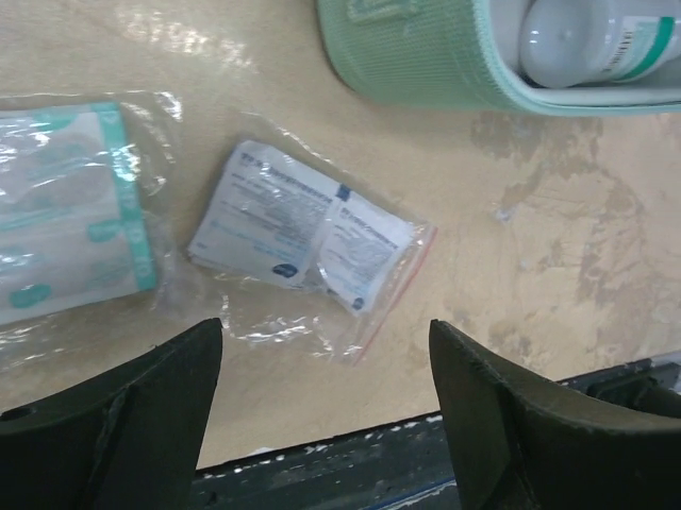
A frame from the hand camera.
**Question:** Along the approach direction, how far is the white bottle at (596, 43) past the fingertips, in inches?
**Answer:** 4.2 in

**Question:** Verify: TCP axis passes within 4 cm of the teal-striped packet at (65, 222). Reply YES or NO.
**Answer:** NO

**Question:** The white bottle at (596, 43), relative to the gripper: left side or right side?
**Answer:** right

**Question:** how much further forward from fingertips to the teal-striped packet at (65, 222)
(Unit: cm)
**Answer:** 2.0 cm

